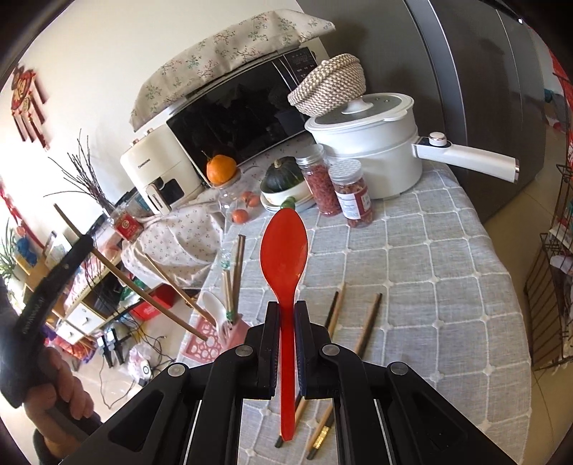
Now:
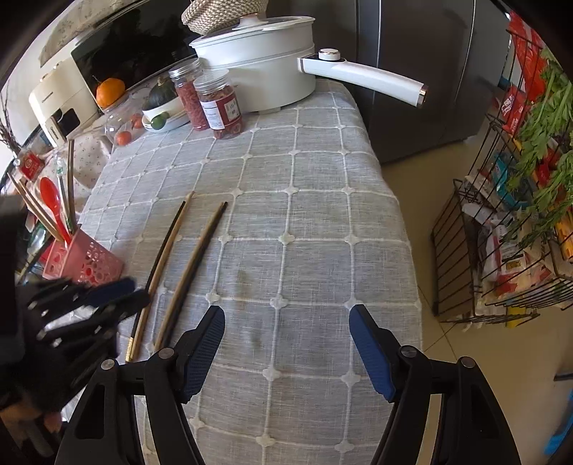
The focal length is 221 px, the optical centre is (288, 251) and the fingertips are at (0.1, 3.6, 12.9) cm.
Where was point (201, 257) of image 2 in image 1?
[365, 345]
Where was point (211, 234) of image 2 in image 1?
[372, 324]
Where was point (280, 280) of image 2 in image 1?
[437, 359]
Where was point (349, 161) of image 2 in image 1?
[473, 246]
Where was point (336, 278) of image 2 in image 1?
[476, 352]
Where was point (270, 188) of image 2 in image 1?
[417, 279]
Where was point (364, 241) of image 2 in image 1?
[493, 318]
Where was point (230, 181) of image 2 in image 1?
[377, 272]
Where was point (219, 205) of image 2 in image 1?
[374, 296]
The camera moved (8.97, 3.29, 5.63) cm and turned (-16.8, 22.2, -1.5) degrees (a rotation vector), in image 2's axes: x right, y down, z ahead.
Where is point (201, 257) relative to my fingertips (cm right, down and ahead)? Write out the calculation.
Match in image 1: (365, 345)
Lens distortion: too large to triangulate
Depth by eye ≈ 24.2 cm
Right of the camera ≈ -10.1 cm
Down from the camera ≈ 0.7 cm
Offset = (right, down, depth) - fingertips = (-10.1, 0.7, 24.2) - (0.1, 3.6, 12.9) = (-10.2, -2.9, 11.3) cm
Would closing now pinch that exact spot? no
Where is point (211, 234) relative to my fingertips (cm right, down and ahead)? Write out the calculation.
Match in image 1: (372, 324)
Lens distortion: too large to triangulate
Depth by eye ≈ 25.4 cm
Right of the camera ≈ -9.2 cm
Down from the camera ≈ -2.1 cm
Offset = (right, down, depth) - fingertips = (-9.2, -2.1, 25.4) - (0.1, 3.6, 12.9) = (-9.3, -5.7, 12.5) cm
Would closing now pinch that exact spot? no
